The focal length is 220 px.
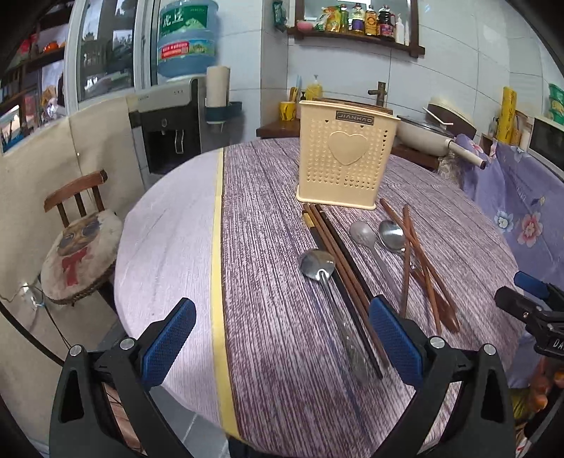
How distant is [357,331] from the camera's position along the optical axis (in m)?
0.17

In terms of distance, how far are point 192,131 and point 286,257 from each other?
0.71 m

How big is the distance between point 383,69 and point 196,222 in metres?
1.26

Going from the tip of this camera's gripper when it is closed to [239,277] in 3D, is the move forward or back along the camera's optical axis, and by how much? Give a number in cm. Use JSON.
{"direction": "forward", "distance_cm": 8.5}

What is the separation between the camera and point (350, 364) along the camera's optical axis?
0.14 metres

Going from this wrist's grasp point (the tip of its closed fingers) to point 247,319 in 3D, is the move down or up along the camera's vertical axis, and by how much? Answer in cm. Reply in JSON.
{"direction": "down", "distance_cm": 3.8}

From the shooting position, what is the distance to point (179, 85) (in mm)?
572

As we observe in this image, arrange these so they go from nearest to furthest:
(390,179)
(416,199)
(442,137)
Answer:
(416,199) < (390,179) < (442,137)

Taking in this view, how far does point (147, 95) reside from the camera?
2.000 feet

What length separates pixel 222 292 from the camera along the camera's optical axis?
0.20 m

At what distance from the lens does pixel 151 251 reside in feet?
0.78

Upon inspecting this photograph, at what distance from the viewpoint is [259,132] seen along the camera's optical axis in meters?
0.85

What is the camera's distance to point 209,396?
0.395 ft

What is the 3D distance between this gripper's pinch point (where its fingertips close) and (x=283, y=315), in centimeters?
6.3

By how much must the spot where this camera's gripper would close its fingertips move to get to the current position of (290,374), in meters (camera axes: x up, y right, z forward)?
(-0.070, 0.006, 0.010)

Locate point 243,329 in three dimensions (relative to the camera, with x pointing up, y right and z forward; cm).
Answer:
(-7.9, -3.3, 17.0)

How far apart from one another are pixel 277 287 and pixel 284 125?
896 mm

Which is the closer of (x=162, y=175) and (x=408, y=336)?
(x=408, y=336)

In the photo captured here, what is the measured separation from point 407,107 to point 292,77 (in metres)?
0.69

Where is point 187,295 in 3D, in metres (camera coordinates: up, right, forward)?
(-0.058, -0.094, 0.192)

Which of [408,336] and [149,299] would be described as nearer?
[408,336]

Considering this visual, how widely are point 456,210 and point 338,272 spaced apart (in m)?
0.35

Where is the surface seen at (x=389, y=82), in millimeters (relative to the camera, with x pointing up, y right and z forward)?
(861, 599, 874)

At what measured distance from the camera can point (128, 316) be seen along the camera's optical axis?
163 mm

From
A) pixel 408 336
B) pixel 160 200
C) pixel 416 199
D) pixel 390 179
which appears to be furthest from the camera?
pixel 390 179

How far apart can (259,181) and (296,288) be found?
0.25m

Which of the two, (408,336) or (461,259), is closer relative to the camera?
(408,336)
